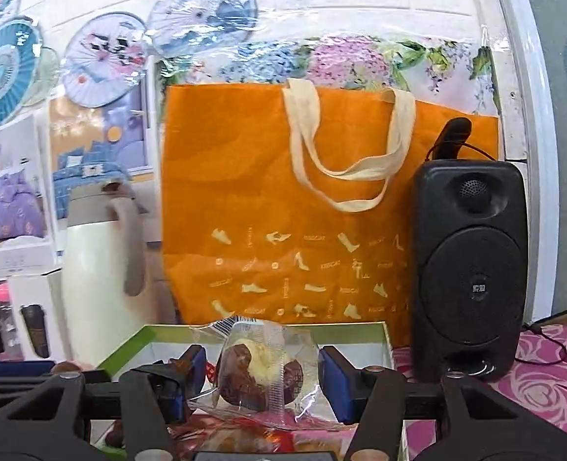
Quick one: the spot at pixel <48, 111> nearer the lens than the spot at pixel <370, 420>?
No
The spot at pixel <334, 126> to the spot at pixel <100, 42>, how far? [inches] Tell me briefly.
About 15.7 in apart.
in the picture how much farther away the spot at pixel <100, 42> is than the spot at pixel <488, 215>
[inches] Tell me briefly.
Looks like 6.5 in.
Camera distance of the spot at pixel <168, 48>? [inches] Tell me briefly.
About 18.7 in.
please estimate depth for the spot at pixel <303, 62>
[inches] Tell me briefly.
The depth is 17.6 in.
